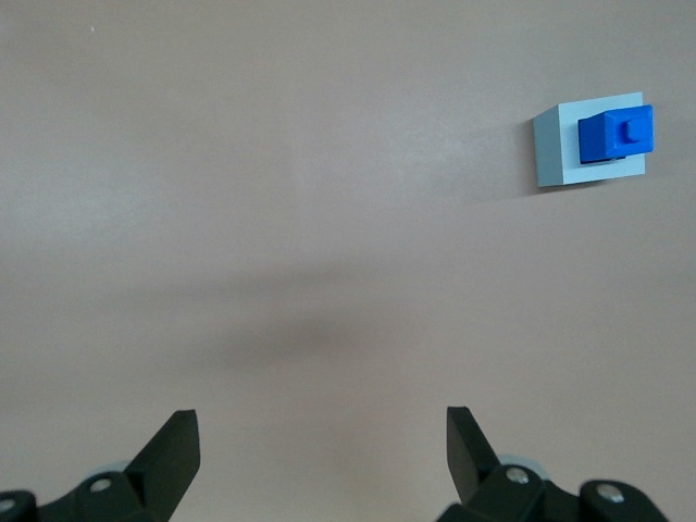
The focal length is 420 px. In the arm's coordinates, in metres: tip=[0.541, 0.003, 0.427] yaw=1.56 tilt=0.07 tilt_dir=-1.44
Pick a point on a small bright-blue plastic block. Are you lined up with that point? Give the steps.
Small bright-blue plastic block: pixel (620, 133)
Where the gripper would land: (368, 257)
Offset right in the image ≈ 0.259 m
Offset up in the image ≈ 0.140 m
Image right, in the arm's axes = (cos(yaw), sin(yaw)) = (cos(1.56), sin(1.56)) = (0.011, 1.000)
Image up, in the arm's axes = (-sin(yaw), cos(yaw)) = (-1.000, 0.011)
Move = offset right × image right + offset up × image up = 0.259 × (0.011, 1.000) + 0.140 × (-1.000, 0.011) = (-0.137, 0.261) m
Target = tip + move = (0.541, 0.003) + (-0.137, 0.261) = (0.404, 0.264) m
Distance to move = √((-0.137)² + 0.261²) = 0.295 m
Lined up (within 0.02 m)? 0.295 ≥ 0.02, so no
